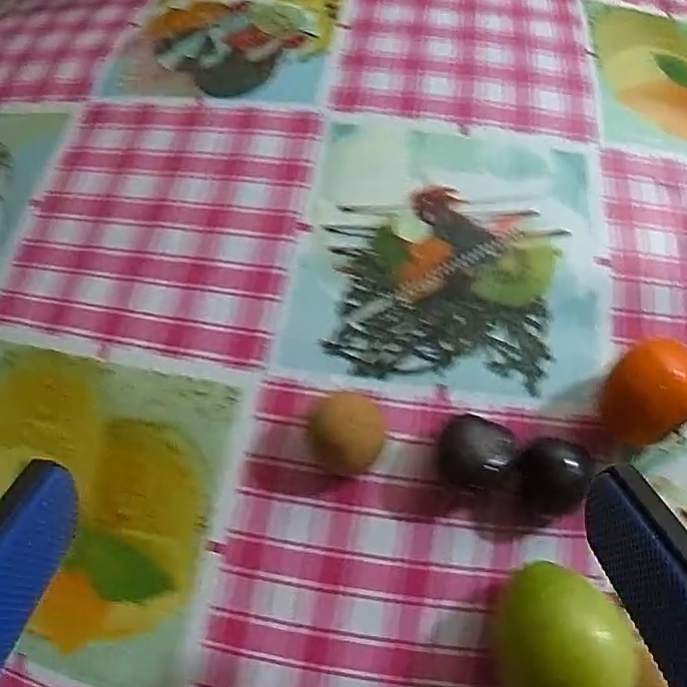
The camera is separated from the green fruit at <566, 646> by 0.131 meters.
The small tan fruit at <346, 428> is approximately 0.024 meters in width.
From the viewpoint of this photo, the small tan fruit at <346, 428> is 0.180 meters away.
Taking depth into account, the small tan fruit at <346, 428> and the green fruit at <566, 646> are 0.090 meters apart.
